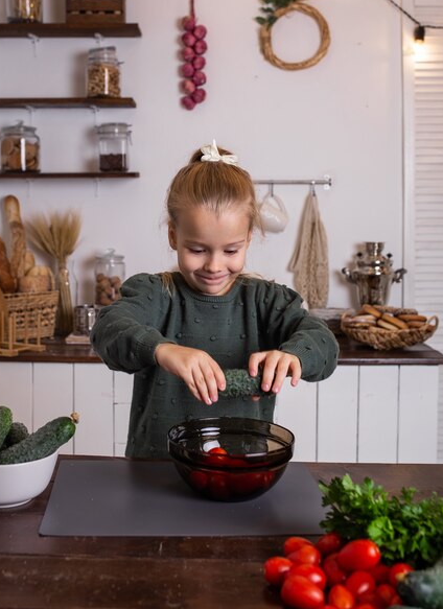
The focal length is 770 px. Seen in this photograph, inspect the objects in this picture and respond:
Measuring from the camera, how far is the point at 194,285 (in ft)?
5.18

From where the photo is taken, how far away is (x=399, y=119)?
289cm

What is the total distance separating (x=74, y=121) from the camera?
9.46ft

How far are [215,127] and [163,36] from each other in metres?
0.38

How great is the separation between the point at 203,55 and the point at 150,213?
2.01 feet

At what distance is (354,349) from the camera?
2533mm

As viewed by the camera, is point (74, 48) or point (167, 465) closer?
point (167, 465)

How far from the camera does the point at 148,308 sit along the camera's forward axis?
1.55 m

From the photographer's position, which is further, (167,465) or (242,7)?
(242,7)

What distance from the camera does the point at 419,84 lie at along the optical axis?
9.40 feet

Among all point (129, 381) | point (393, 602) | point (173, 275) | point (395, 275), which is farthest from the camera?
point (395, 275)

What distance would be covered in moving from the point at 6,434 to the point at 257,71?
205 centimetres

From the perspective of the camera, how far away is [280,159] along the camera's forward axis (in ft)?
9.49

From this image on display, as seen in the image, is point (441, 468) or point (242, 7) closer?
point (441, 468)

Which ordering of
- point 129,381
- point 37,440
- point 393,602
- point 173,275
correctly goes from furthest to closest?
point 129,381 > point 173,275 > point 37,440 > point 393,602

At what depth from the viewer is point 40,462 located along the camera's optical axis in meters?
1.13

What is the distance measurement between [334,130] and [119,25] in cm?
87

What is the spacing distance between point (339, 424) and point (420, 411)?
0.85 ft

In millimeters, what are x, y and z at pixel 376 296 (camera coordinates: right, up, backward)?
(558, 30, -2778)

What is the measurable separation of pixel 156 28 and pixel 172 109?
297 millimetres

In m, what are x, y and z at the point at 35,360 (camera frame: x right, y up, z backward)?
(-0.58, -0.18, -2.41)

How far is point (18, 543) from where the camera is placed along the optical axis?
3.27 feet

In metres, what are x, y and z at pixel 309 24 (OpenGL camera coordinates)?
(0.32, 1.03, -2.83)
